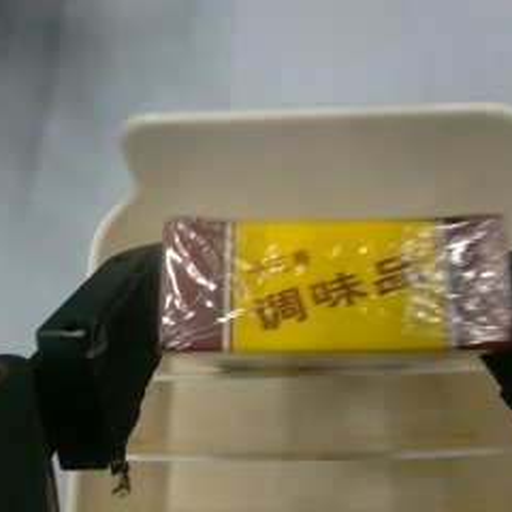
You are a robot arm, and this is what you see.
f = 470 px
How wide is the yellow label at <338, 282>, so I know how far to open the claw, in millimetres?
~21 mm

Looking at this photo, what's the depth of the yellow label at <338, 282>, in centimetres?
~7.7 cm

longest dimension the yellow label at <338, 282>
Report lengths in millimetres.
~35 mm

